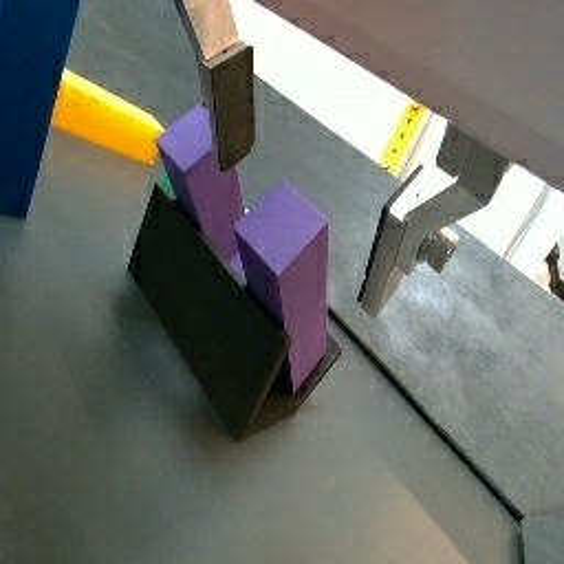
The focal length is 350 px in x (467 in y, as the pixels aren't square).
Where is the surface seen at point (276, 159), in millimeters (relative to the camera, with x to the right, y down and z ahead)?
(2, -143, 527)

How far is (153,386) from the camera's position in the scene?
0.17 m

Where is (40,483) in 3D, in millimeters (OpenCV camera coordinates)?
(-75, 48, 109)

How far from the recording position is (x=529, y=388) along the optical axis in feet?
1.12

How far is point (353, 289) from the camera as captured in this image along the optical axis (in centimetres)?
41.0

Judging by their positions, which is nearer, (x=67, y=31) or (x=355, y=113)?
(x=67, y=31)

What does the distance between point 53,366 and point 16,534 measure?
5.6 cm

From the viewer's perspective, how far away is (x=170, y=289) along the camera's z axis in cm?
20.4

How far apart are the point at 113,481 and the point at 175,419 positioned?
39mm

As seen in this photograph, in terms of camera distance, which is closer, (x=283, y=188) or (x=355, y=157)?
(x=283, y=188)

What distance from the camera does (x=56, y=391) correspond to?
0.14m

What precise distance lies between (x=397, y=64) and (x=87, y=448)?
0.14 m

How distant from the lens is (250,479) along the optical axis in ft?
0.53

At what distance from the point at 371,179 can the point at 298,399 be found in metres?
0.35

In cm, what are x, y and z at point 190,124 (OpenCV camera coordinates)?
(-4.6, -6.6, 18.8)

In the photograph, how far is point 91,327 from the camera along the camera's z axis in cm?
17.1

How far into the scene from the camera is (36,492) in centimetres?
10.7

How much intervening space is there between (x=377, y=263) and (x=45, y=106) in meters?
0.19

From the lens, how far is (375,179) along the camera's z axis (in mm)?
493

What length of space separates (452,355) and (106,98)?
0.42 m

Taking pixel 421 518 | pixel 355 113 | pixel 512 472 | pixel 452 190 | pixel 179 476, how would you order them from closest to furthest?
pixel 452 190 → pixel 179 476 → pixel 421 518 → pixel 512 472 → pixel 355 113

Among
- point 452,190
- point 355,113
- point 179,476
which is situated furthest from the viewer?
point 355,113
